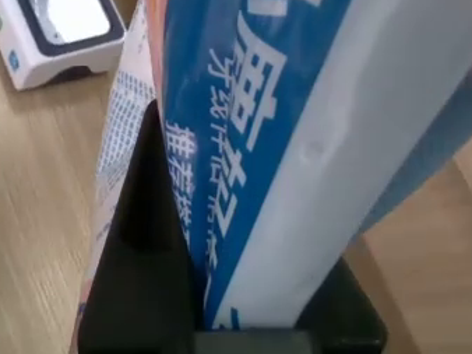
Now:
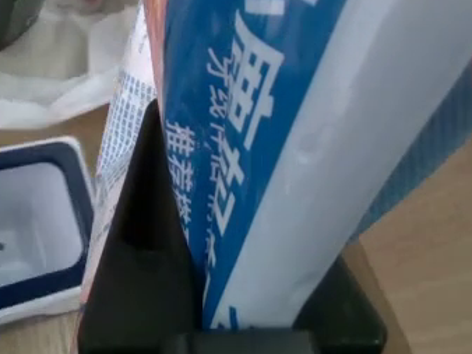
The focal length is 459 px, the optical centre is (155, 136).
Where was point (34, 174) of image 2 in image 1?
out of view
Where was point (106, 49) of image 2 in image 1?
out of view
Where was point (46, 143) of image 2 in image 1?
out of view
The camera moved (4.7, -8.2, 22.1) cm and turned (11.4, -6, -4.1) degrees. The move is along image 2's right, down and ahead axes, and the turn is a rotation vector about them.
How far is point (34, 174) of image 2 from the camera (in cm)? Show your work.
In image 1: out of view, so can't triangulate
Depth: about 26.7 cm
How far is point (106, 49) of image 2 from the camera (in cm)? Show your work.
In image 1: out of view, so can't triangulate
Depth: about 36.7 cm
